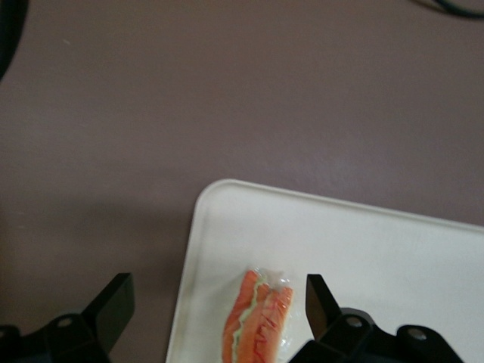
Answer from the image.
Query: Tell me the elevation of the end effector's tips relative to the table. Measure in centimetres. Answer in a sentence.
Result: The fingertips are 13.6 cm off the table.
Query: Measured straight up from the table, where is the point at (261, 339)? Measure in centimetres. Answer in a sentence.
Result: The point at (261, 339) is 7.1 cm above the table.
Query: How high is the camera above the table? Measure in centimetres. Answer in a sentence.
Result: The camera is 30.1 cm above the table.
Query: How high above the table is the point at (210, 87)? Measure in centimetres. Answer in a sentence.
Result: Measured up from the table, the point at (210, 87) is at 0.0 cm.
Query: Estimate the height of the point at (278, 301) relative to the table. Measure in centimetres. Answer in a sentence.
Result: Measured up from the table, the point at (278, 301) is at 2.9 cm.
